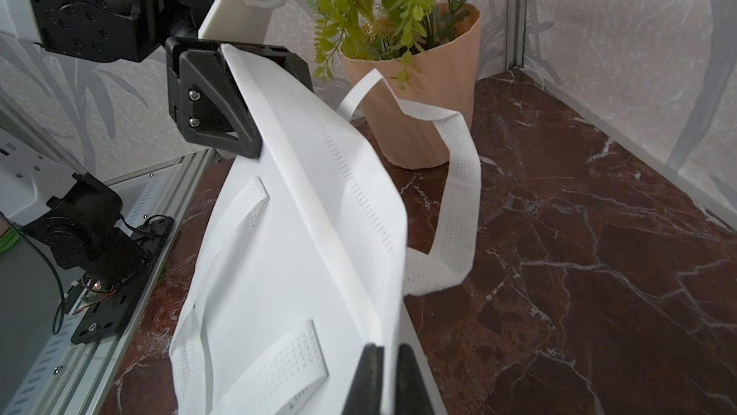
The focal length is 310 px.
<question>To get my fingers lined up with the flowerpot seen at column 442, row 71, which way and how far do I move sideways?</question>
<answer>Roughly 66 mm right.</answer>
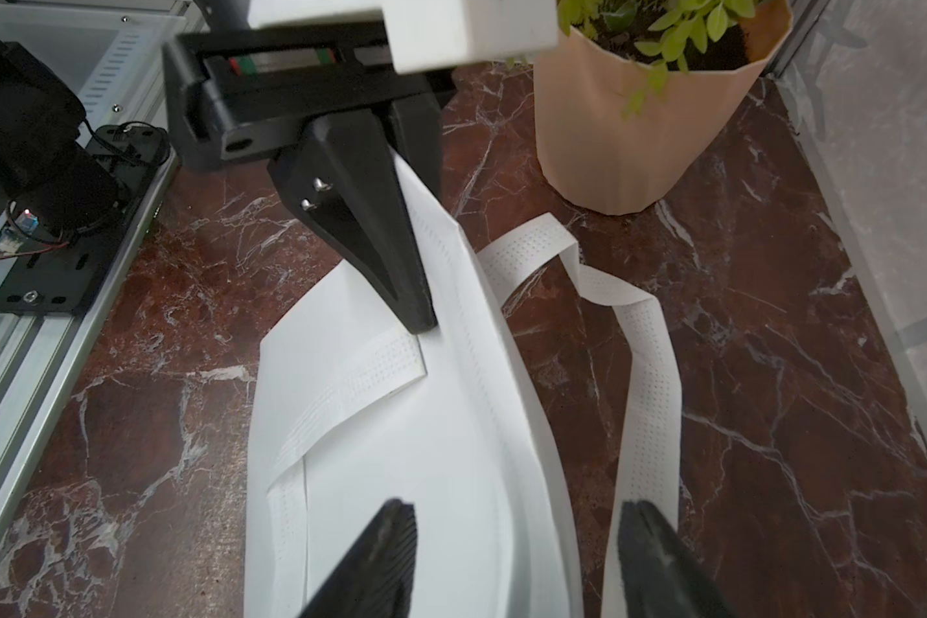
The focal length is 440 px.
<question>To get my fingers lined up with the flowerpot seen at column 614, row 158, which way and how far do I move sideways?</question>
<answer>Roughly 80 mm right.</answer>
